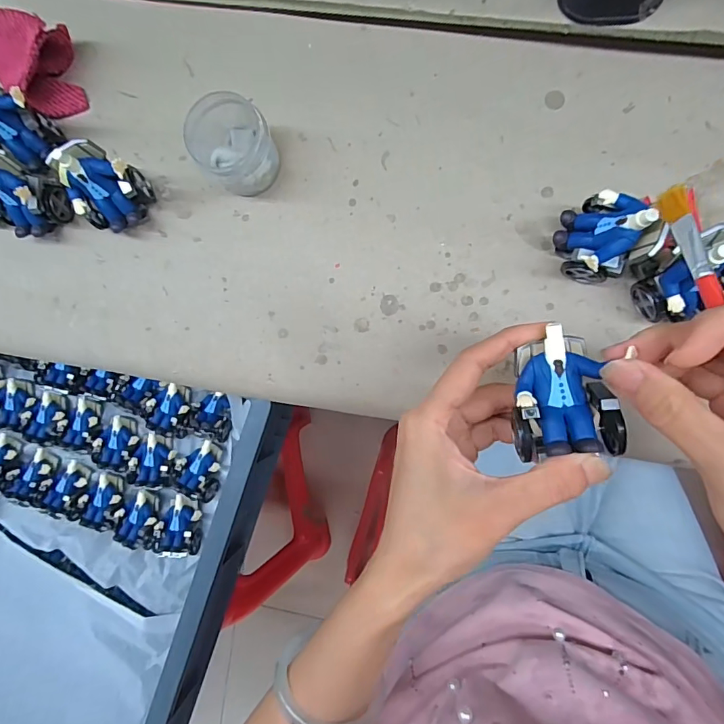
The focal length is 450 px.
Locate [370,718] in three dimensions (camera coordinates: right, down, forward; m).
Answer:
(0.005, 0.202, 0.254)

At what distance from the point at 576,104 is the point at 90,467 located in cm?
60.1

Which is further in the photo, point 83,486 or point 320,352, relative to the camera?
point 83,486

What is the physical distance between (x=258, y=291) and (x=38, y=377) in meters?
0.38

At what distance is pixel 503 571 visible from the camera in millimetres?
365

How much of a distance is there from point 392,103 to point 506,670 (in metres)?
0.39

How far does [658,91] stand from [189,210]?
334mm

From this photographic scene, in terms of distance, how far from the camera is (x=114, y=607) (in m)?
0.52

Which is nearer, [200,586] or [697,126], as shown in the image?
[697,126]

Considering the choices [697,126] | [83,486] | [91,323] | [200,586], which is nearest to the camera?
[697,126]

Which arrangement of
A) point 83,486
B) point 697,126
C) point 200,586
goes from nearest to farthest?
point 697,126 < point 200,586 < point 83,486

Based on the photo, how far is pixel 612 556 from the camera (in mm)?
410

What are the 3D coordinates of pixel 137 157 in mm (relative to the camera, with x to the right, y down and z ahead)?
(-176, -160, 352)

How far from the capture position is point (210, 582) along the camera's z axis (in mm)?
448

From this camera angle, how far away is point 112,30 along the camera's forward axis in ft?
1.16

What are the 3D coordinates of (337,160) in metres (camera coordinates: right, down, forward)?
(-0.018, -0.147, 0.326)

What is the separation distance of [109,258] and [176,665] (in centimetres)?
39.4

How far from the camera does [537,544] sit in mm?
419

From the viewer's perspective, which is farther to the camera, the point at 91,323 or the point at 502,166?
the point at 91,323

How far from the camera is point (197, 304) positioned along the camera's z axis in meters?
0.33

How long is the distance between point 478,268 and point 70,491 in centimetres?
50.9

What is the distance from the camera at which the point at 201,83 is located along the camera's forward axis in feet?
1.14

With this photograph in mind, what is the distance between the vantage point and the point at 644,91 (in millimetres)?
296
